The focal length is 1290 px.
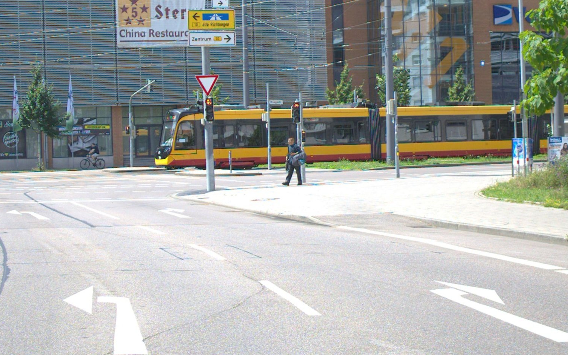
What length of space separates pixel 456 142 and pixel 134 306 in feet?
215

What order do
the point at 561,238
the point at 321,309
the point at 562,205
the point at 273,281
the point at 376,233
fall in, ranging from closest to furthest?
1. the point at 321,309
2. the point at 273,281
3. the point at 561,238
4. the point at 376,233
5. the point at 562,205

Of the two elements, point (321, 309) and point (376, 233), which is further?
point (376, 233)

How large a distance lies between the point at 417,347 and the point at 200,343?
5.63 ft

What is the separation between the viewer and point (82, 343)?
33.5 feet

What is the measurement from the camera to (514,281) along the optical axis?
14.8 meters

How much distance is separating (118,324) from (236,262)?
6241mm

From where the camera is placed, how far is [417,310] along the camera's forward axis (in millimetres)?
12246

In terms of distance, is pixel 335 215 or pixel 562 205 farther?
pixel 335 215

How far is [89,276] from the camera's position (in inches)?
623

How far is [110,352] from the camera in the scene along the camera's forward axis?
973 centimetres

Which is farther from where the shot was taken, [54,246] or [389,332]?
[54,246]

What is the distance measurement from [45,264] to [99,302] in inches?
187

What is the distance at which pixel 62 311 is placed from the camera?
12403mm

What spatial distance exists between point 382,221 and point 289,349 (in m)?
17.0

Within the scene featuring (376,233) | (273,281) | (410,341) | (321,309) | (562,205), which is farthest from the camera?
(562,205)

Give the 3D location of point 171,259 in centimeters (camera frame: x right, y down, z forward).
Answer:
(-159, 114, 1815)

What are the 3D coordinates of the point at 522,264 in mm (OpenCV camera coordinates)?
(3142, 1129, 17103)

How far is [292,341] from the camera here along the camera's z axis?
1030cm

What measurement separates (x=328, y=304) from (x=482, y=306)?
1.49 m

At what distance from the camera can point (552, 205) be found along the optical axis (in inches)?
1065

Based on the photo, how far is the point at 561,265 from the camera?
661 inches

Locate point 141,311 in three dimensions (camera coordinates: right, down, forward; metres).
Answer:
(-1.35, 1.26, 12.29)
